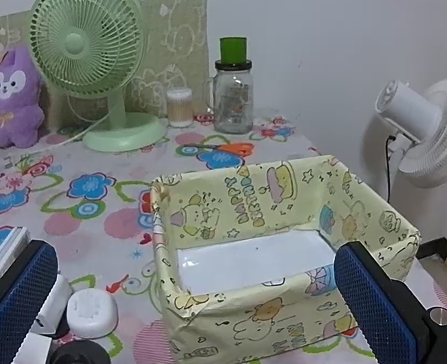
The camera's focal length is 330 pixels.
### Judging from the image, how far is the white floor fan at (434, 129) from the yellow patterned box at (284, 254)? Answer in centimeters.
Just about 58.1 cm.

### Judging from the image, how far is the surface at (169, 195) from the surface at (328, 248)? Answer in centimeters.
Just about 18.3 cm.

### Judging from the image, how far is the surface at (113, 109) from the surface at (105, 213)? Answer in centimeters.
Just about 26.7 cm.

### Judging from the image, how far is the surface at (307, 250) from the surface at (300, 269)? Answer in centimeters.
Just about 3.2 cm.

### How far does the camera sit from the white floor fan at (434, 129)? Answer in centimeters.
About 67.7 cm from the camera.

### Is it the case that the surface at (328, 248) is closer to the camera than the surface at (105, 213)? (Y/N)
Y

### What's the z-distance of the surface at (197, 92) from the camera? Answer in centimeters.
Looks like 74.8 cm.

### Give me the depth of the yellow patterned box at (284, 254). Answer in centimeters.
Approximately 34.7 cm.

